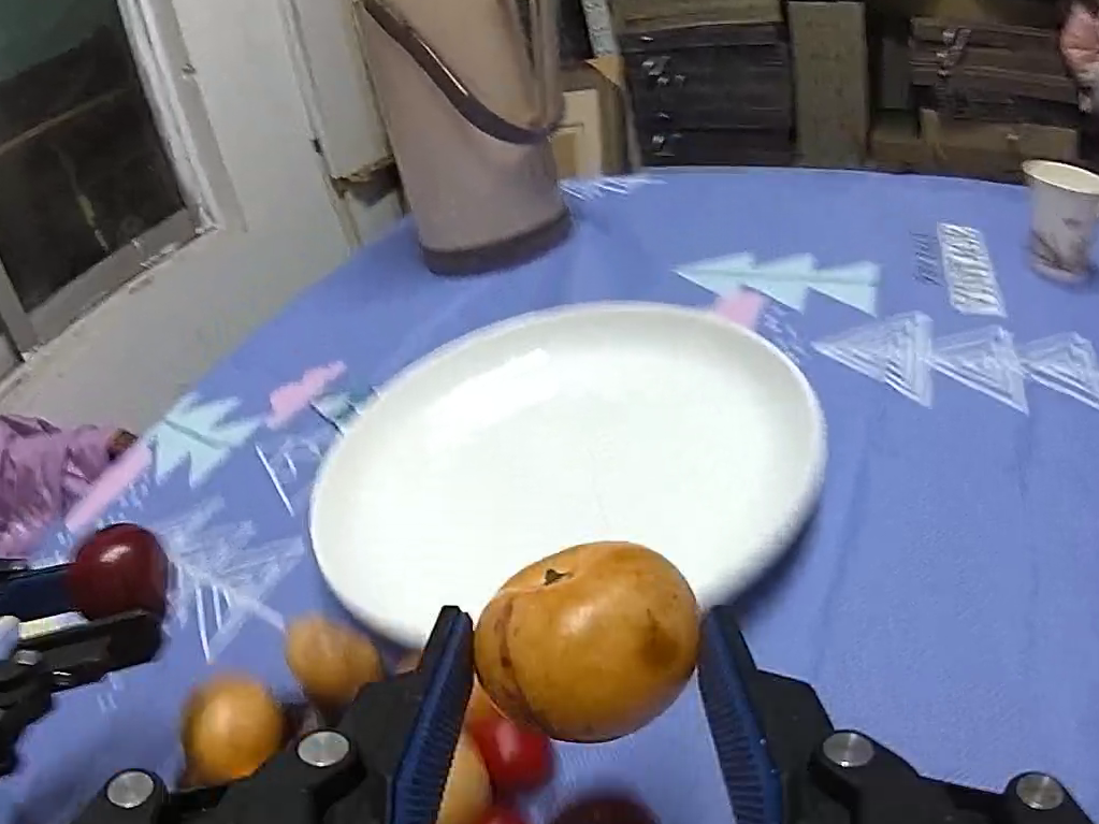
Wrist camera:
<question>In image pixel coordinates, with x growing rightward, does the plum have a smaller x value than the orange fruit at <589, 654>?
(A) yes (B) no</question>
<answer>(A) yes</answer>
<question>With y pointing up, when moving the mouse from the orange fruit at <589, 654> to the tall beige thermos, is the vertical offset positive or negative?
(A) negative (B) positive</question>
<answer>(B) positive</answer>
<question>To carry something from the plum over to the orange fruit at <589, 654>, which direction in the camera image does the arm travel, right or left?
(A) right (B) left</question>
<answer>(A) right</answer>
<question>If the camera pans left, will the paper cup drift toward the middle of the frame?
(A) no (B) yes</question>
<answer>(A) no</answer>
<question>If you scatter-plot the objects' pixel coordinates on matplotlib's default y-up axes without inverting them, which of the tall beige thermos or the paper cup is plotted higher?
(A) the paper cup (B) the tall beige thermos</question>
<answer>(A) the paper cup</answer>
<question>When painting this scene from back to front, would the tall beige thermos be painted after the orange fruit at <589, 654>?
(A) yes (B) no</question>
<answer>(B) no</answer>
